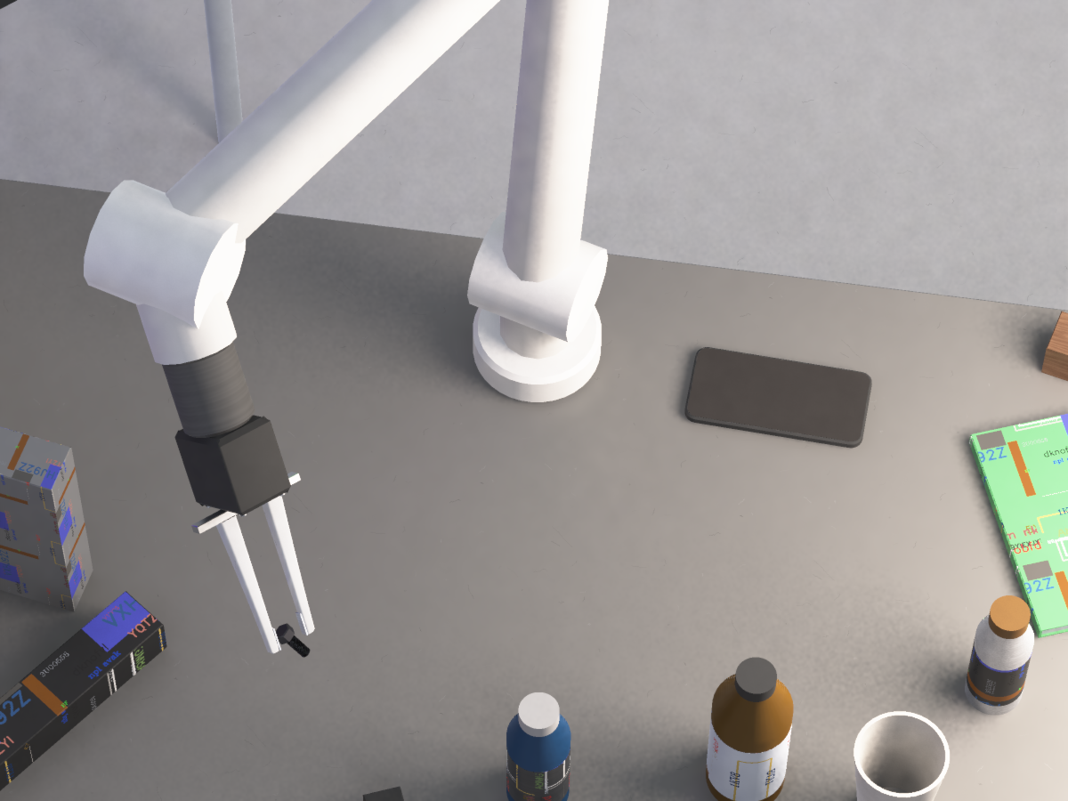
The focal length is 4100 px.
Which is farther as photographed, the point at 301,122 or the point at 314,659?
the point at 314,659

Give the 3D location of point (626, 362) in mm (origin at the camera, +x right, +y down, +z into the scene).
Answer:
(74, -30, 3298)

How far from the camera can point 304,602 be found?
2.917 m

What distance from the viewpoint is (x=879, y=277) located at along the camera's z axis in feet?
14.118

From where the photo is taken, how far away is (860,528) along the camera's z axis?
3219 mm

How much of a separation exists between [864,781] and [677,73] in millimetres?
1580

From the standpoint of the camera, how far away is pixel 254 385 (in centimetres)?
328.4

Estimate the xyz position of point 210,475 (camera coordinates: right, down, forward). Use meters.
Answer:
(-0.225, 0.052, 2.855)

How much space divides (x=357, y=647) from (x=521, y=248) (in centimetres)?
33.2

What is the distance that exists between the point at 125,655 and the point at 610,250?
51.75 inches

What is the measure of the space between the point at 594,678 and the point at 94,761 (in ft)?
1.266

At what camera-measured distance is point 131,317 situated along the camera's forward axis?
3.318 m

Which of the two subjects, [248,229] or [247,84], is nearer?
[248,229]

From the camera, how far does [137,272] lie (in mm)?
2785

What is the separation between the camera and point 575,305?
125.03 inches

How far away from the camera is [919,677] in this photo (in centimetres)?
315.0

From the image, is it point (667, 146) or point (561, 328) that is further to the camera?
point (667, 146)
